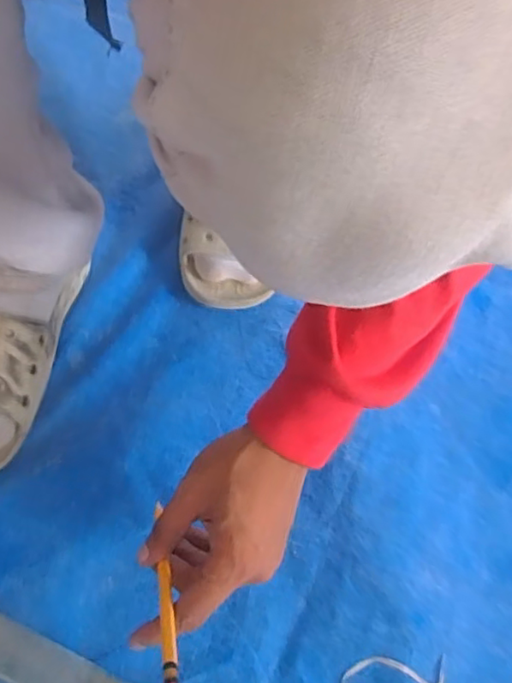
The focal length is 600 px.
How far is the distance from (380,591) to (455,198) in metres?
0.356

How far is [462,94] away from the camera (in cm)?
15.5

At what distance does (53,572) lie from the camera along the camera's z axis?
414mm

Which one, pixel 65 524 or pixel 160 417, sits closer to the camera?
pixel 65 524

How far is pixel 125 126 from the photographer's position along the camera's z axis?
0.730 metres

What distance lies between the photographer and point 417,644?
1.404ft

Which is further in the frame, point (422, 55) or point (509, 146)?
point (509, 146)

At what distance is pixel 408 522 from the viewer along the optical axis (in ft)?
1.572

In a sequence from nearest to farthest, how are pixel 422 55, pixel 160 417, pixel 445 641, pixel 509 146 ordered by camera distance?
1. pixel 422 55
2. pixel 509 146
3. pixel 445 641
4. pixel 160 417

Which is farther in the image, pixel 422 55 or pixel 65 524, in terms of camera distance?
pixel 65 524

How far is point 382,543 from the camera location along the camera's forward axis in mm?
466

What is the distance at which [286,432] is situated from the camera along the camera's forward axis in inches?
13.98

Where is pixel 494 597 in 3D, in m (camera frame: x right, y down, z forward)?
(0.176, 0.194, 0.468)

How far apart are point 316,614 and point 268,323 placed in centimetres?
26.3

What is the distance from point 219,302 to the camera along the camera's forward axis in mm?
573

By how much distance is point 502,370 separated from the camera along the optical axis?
606 mm

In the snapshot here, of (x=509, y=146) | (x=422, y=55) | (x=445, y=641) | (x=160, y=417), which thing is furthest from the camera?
(x=160, y=417)

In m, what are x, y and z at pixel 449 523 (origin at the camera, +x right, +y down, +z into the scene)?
(0.149, 0.144, 0.488)

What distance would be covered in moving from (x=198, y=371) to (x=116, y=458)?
11.2 centimetres

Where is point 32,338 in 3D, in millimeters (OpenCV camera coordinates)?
(-180, -1, 467)

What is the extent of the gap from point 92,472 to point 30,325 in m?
0.128

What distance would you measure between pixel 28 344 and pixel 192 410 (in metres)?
0.146

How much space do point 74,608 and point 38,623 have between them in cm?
2.6
